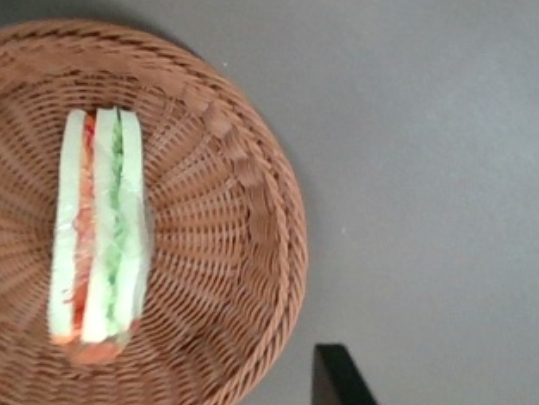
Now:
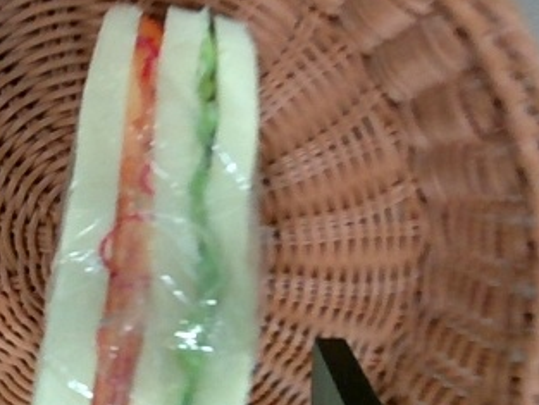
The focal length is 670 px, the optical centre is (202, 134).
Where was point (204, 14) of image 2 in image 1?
[114, 110]
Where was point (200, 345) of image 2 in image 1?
[117, 257]
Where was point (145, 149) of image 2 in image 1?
[89, 178]
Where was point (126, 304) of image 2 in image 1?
[85, 243]
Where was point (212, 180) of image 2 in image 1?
[121, 189]
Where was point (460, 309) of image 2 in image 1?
[261, 238]
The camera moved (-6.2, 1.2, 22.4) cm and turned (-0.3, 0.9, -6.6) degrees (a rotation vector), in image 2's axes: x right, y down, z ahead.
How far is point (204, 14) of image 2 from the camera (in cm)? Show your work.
Same point in image 1: (114, 110)
Lens distortion: small
With the camera's turn undone = (114, 110) rotated by (0.3, -0.9, 6.6) degrees = (107, 96)
Disparity in x = 107 - 204 = -97 px
Pixels from centre = 107 - 202 = -95 px
Depth = (focal length · move right - pixels from centre · move ahead) / disparity = (670 · (-6.2) - (-95) · 22.4) / (-97) = (-4154 - (-2128)) / (-97) = -2026 / (-97) = 20.9 cm
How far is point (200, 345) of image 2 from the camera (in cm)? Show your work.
Same point in image 1: (117, 257)
Lens distortion: small
With the camera's turn undone = (117, 257) rotated by (0.3, -0.9, 6.6) degrees = (93, 242)
Disparity in x = 93 - 200 = -107 px
Pixels from centre = 93 - 202 = -109 px
Depth = (focal length · move right - pixels from centre · move ahead) / disparity = (670 · (-6.2) - (-109) · 22.4) / (-107) = (-4154 - (-2441.6)) / (-107) = -1712.4 / (-107) = 16.0 cm
